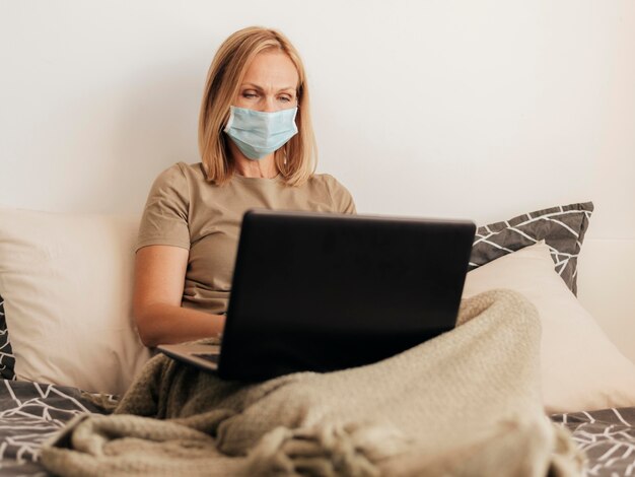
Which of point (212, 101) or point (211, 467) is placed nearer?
point (211, 467)

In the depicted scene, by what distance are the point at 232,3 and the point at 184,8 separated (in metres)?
0.12

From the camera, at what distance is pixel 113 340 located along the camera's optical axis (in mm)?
1766

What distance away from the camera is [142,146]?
2.08m

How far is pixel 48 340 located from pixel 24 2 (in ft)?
2.63

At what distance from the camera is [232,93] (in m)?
1.91

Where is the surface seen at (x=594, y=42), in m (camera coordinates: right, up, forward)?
(0.72, 0.51, 2.25)

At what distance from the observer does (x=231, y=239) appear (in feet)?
6.10

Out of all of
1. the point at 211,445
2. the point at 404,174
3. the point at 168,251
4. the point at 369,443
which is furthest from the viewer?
the point at 404,174

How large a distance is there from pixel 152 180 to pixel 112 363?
518mm

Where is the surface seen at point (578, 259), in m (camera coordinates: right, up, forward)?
(0.68, -0.05, 2.25)

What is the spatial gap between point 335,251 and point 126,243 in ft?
2.87

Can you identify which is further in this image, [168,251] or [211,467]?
[168,251]

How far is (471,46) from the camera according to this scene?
220 centimetres

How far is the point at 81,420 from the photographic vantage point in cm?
118

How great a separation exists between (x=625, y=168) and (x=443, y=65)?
1.84 ft

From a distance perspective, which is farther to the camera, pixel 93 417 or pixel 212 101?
pixel 212 101

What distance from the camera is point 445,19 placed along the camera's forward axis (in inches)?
86.0

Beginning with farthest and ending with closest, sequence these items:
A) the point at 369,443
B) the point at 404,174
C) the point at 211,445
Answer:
the point at 404,174
the point at 211,445
the point at 369,443

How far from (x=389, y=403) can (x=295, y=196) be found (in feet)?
3.02

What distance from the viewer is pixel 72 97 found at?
2.04 meters

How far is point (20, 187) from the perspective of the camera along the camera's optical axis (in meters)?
2.04

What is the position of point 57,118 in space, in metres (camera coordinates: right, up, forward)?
(-0.61, 0.28, 2.04)
